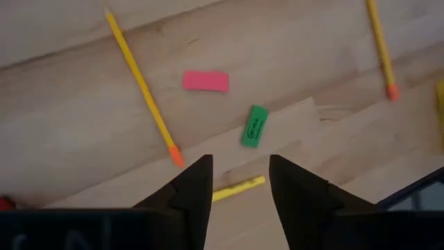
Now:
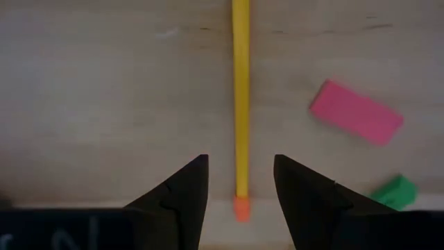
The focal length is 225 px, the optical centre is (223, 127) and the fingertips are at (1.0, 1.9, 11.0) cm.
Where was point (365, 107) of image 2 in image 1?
[207, 75]
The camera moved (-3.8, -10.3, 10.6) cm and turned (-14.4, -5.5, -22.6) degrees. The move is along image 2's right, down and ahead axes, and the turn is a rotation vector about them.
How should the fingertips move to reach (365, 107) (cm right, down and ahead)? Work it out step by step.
In image 1: (207, 75)
Lens distortion: small
With the camera's turn undone = (207, 75) rotated by (14.4, 5.5, 22.6) degrees = (263, 14)
Parallax in x = 263 − 365 = -102 px
Pixels from centre = 263 − 223 = 40 px
Depth = (focal length × move right − pixels from centre × move ahead) / parallax = (225 × (-3.8) − 40 × 10.6) / (-102) = (-855 − 424) / (-102) = -1279 / (-102) = 12.5 cm
Right of the camera = (x − centre x) × depth / focal length = (365 − 223) × 12.5 / 225 = 7.9 cm
Down from the camera = (y − centre y) × depth / focal length = (107 − 127) × 12.5 / 225 = -1.1 cm
From the fingertips = (right, down, depth) − fingertips = (7.9, -1.1, 12.5) − (1.0, 1.9, 11.0) = (6.9, -3.0, 1.5) cm
Between the fingers? no
